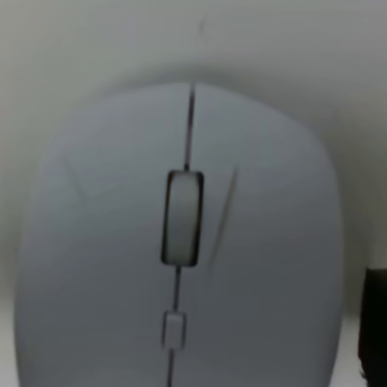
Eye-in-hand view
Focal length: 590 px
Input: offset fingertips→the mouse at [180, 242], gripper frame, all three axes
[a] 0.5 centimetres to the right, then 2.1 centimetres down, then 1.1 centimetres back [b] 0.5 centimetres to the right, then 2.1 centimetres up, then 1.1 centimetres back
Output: b
